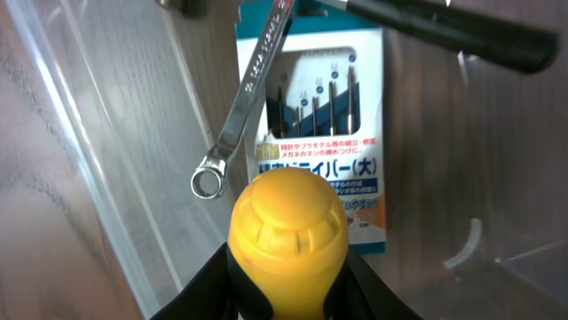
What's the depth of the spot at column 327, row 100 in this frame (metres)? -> 0.155 m
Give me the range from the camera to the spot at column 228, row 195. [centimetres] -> 18.8 cm
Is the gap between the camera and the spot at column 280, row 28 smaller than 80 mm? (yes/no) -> no
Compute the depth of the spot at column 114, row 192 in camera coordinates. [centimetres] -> 18.6 cm
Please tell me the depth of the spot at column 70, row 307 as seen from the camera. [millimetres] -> 198 mm
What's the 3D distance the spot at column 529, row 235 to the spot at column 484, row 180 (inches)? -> 2.2 in
